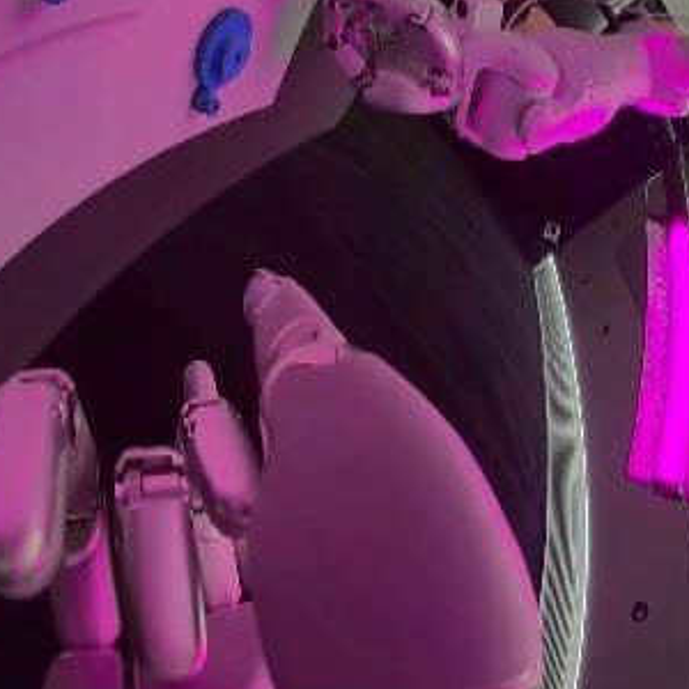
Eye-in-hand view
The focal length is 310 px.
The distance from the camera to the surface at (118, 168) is 8 inches.
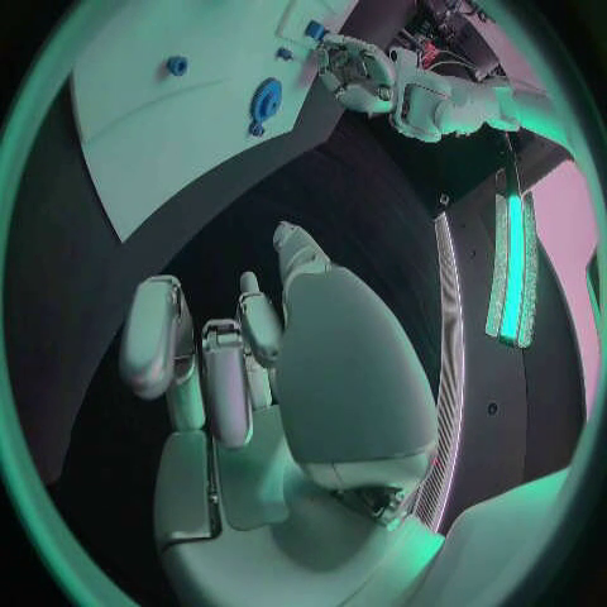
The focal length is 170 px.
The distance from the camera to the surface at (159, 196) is 6 inches.
